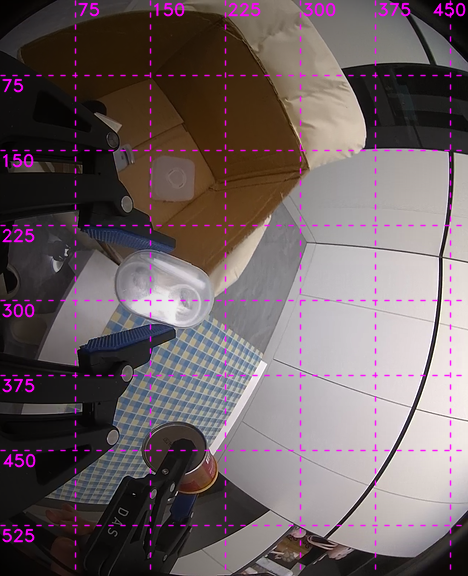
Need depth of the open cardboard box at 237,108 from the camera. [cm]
27
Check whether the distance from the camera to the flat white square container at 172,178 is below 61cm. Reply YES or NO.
YES
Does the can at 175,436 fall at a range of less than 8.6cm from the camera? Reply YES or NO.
NO
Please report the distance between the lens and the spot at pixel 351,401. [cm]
92
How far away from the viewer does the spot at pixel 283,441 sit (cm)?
103
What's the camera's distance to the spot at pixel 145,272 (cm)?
11
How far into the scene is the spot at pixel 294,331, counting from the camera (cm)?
136
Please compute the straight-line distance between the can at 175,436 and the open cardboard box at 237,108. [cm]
43
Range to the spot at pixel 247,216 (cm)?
27
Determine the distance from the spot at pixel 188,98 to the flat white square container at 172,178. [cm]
17
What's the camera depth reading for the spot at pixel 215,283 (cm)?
37
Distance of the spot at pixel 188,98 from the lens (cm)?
29
